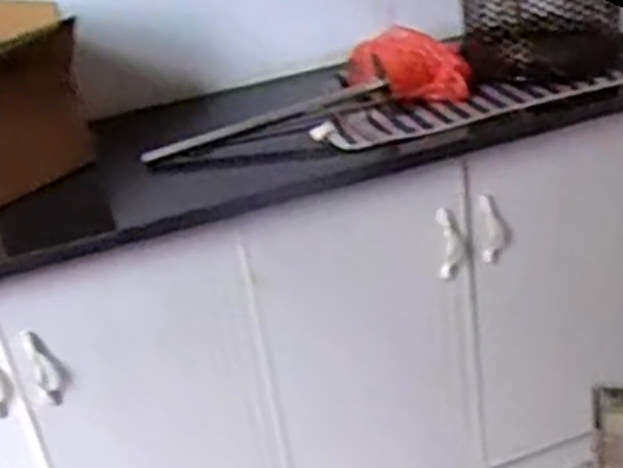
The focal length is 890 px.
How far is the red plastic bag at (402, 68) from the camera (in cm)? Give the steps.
Endpoints: (352, 49), (471, 82)
Real size ≈ 20.7 cm
Size in the image = √((471 - 352)² + (82 - 49)²) = 123 px
Distance = focal length × real size / size in the image = 890 × 20.7 / 123 = 149.8 cm
